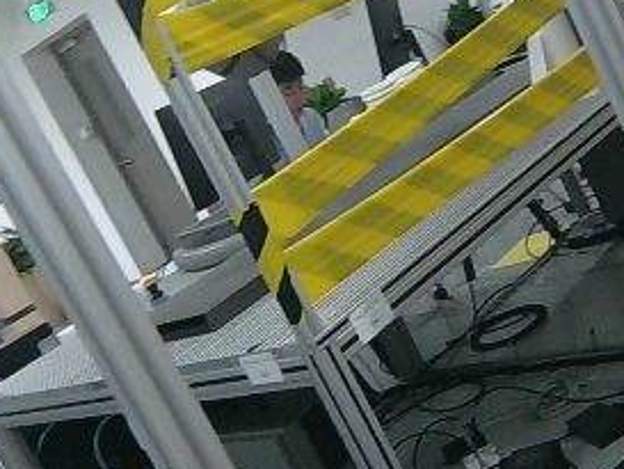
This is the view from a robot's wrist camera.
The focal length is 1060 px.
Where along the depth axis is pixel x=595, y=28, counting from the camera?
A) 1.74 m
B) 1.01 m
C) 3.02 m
B)
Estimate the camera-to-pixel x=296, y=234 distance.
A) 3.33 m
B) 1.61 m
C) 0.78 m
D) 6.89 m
B)
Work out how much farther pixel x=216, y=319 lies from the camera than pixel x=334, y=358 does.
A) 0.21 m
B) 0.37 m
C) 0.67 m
B)
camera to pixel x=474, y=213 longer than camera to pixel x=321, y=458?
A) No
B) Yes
A)
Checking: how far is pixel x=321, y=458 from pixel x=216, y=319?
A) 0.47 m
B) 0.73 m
A)
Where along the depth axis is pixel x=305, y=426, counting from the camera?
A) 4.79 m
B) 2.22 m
B)
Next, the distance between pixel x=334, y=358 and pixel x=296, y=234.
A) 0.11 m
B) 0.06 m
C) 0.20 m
C)
